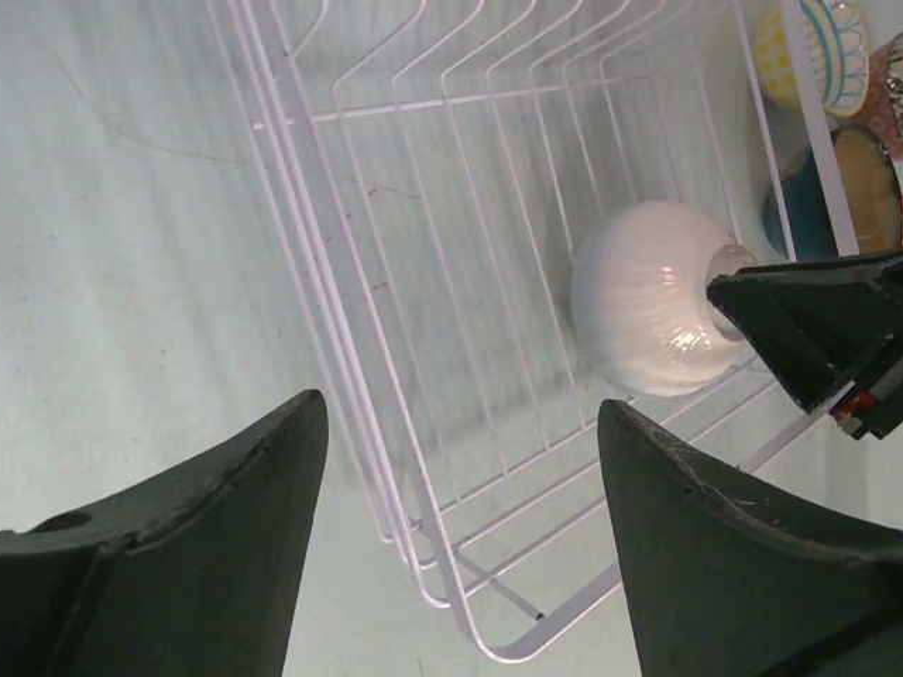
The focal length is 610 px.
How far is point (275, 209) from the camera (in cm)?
27.3
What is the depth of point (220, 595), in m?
0.09
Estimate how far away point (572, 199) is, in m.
0.38
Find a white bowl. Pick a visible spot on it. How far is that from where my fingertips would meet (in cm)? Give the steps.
Where the fingertips would meet: at (461, 412), depth ≈ 14.9 cm
White bowl: at (661, 344), depth ≈ 33.0 cm
Ahead = object depth − fingertip depth = 33.0 − 14.9 = 18.1 cm
Right of the fingertips ≈ 10.7 cm
Down from the fingertips ≈ -1.5 cm
Straight-line distance = √(ahead² + right² + down²) = √(18.1² + 10.7² + (-1.5)²) = 21.1 cm
